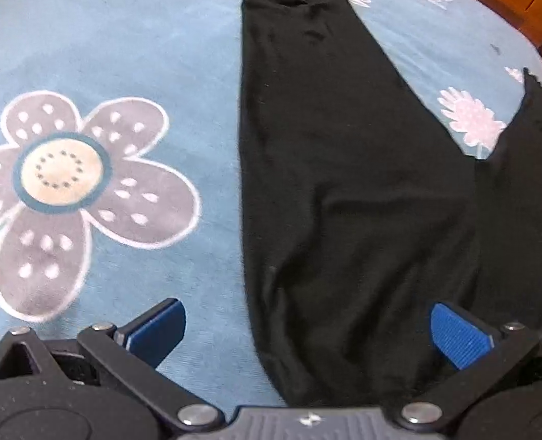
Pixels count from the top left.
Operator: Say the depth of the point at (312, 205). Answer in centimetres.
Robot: approximately 26 cm
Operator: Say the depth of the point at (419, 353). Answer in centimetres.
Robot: approximately 22 cm
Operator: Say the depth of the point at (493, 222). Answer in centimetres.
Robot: approximately 32 cm
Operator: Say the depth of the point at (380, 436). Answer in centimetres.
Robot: approximately 5 cm
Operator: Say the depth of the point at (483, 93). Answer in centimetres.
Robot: approximately 48 cm
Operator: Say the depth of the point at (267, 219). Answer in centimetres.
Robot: approximately 24 cm
